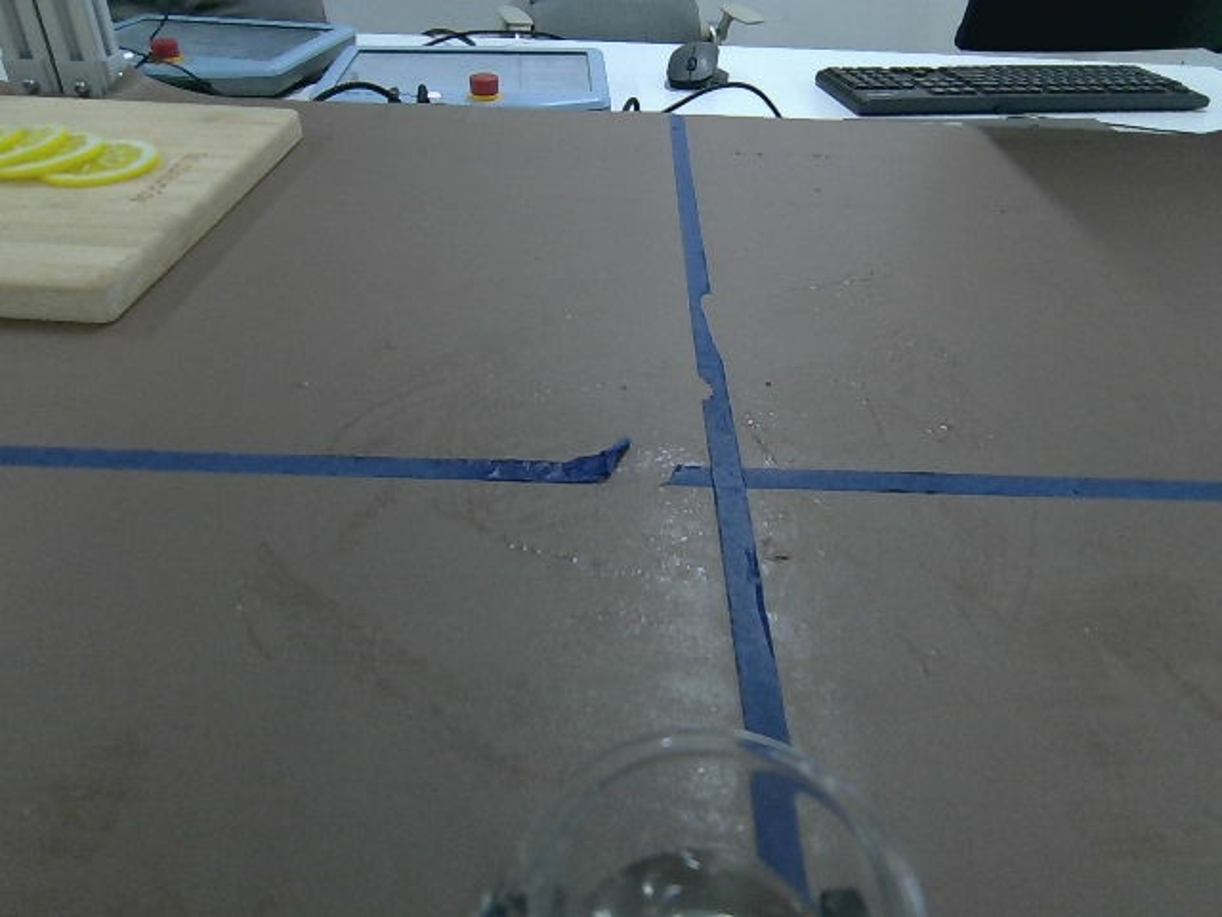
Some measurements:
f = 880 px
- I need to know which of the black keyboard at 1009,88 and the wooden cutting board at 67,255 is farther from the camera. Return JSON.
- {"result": "black keyboard"}
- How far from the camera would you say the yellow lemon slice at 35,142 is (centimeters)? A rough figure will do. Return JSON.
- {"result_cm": 43}
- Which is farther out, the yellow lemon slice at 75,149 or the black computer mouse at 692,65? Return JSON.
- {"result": "black computer mouse"}
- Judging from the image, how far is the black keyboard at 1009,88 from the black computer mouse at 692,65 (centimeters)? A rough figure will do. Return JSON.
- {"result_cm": 37}
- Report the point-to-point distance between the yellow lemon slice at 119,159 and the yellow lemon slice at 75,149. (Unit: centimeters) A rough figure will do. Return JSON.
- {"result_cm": 2}
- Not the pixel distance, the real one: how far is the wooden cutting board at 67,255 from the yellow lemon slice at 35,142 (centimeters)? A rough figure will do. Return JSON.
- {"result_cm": 12}
